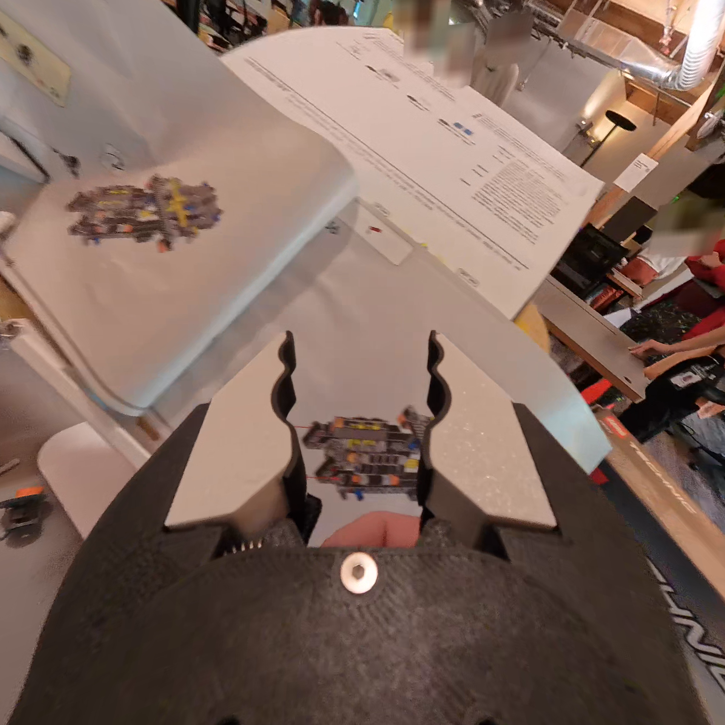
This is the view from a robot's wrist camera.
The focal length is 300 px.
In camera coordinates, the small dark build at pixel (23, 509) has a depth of 25.4 cm.
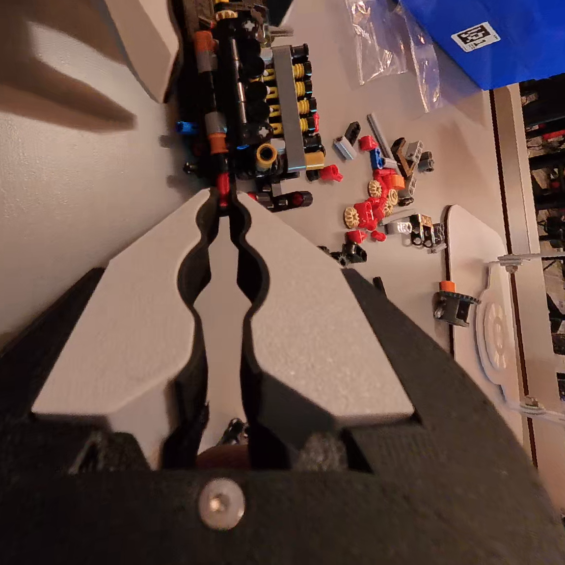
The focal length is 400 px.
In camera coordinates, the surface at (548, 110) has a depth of 158.3 cm.
